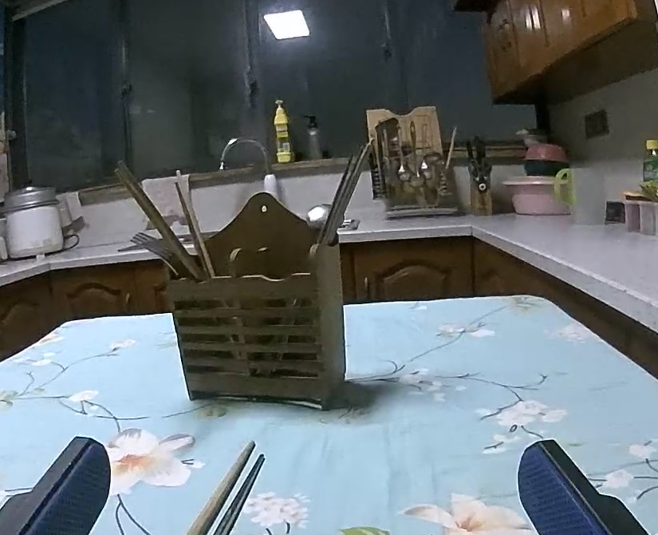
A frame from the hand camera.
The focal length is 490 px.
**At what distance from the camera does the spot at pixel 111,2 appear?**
210.4 centimetres.

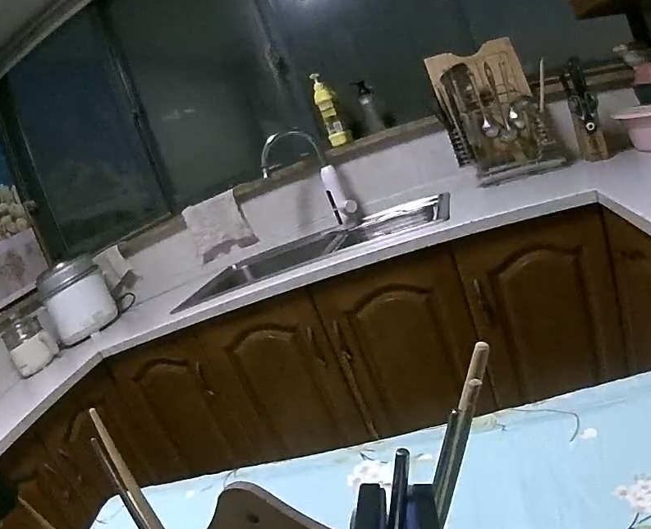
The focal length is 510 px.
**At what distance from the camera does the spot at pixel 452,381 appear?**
120.9 centimetres.

